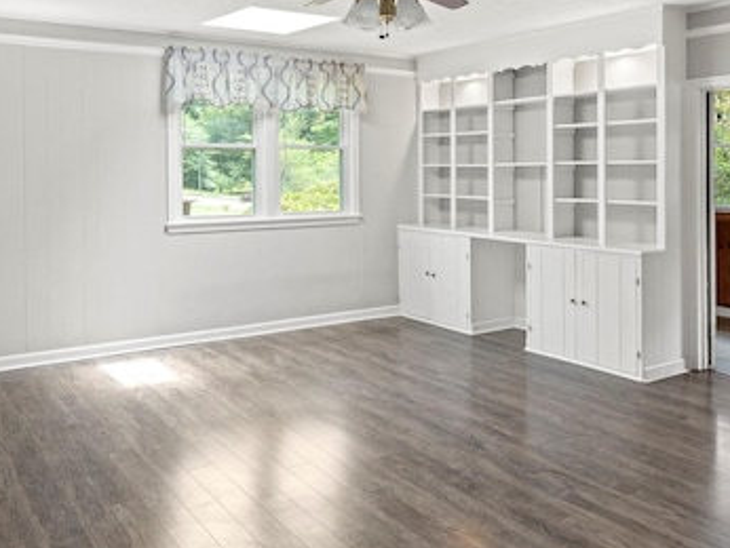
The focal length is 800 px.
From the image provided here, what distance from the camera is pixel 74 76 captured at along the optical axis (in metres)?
6.06

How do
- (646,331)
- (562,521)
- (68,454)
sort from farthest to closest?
(646,331) > (68,454) > (562,521)

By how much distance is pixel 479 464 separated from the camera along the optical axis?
3.88 metres

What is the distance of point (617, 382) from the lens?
5.31 meters

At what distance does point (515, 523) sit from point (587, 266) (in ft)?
9.43

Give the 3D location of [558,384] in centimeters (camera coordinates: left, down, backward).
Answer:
(-129, 73, -528)

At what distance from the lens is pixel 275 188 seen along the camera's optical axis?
7.09 m

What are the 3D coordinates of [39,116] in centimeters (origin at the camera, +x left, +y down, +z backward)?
(239, -116, -594)

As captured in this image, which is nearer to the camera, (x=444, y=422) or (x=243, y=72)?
(x=444, y=422)

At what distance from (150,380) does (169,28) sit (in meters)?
2.70

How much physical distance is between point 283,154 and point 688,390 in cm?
393

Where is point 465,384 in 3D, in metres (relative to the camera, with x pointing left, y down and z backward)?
(-0.67, 0.74, -5.33)

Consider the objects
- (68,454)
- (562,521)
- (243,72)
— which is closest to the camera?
(562,521)

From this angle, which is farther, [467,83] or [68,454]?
[467,83]

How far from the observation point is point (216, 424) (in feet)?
15.1

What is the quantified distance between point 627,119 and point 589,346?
1737mm

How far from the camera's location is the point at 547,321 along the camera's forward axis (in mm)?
6080

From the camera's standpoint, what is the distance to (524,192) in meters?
7.03

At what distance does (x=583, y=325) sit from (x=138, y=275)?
3.49 m

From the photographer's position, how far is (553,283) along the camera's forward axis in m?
6.01

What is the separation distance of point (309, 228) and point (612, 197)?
272 centimetres

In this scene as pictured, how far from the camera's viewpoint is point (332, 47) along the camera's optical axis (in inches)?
275

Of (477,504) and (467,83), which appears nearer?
(477,504)
